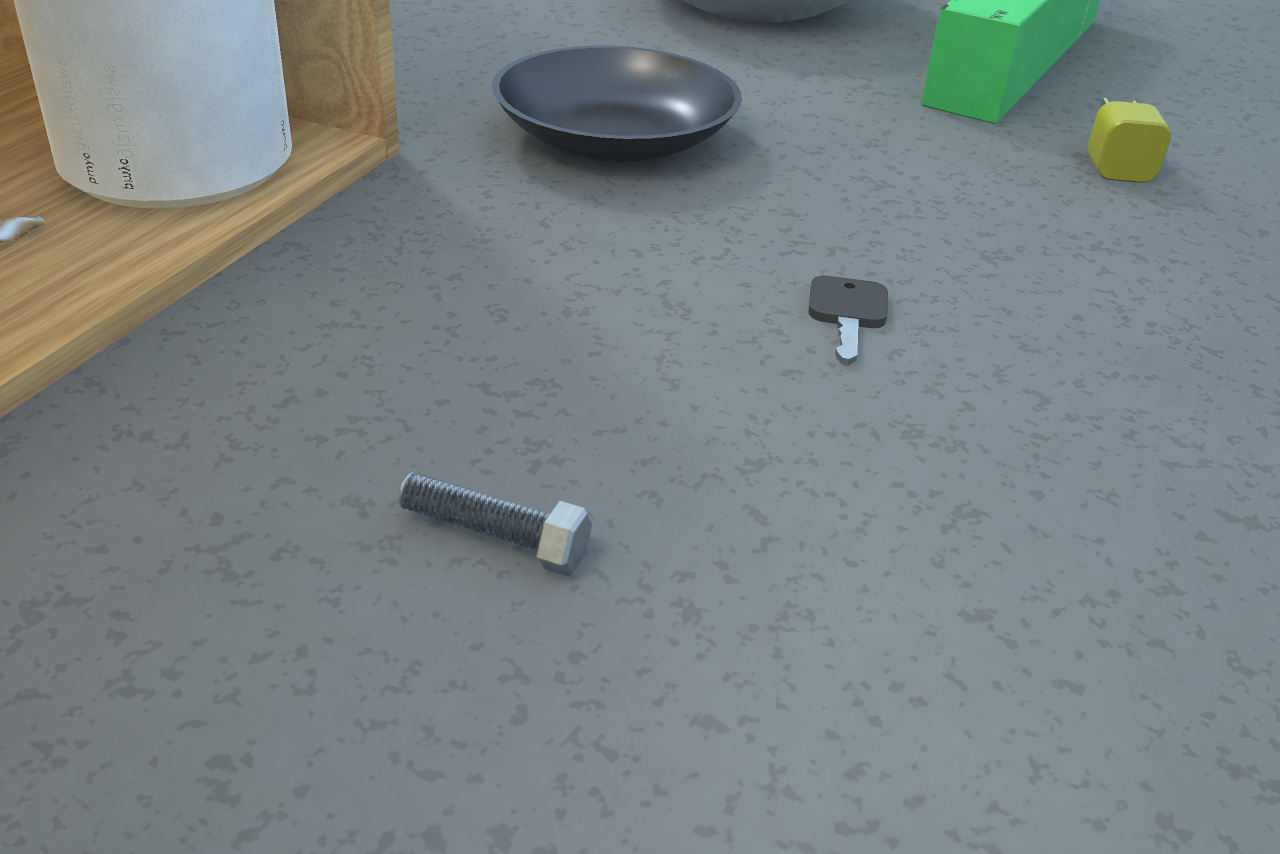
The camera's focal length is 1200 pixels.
Quick sanity check: point (1108, 258) more than 30 cm out from the camera? Answer: Yes.
Work out how far the key at (848, 309) is from the bolt at (504, 520). Reply in plain English. Answer: Straight-line distance, the key at (848, 309) to the bolt at (504, 520): 16.3 cm.
Is the bolt at (504, 520) nearer to the point the photo was taken from than the bowl at (616, 100)? Answer: Yes.
ok so the key at (848, 309) and the plug at (1128, 141), which one is further away from the camera in this shot
Use a full sentence. Answer: Out of the key at (848, 309) and the plug at (1128, 141), the one further from the camera is the plug.
